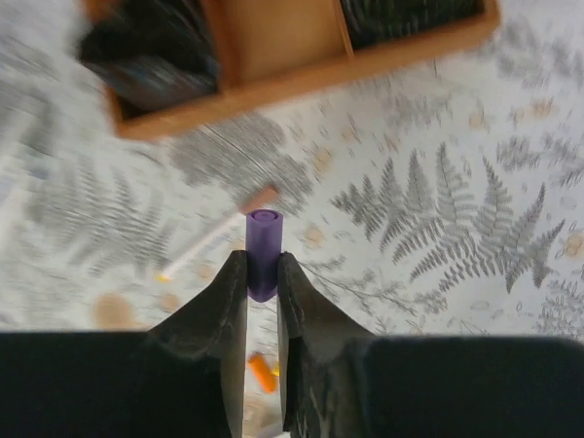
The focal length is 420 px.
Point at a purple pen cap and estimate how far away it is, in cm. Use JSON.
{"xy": [263, 234], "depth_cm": 13.7}
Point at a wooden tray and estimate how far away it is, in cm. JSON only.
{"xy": [286, 55], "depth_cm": 31.3}
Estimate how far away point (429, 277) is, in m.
0.308
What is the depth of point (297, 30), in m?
0.310
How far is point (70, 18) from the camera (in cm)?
35.3
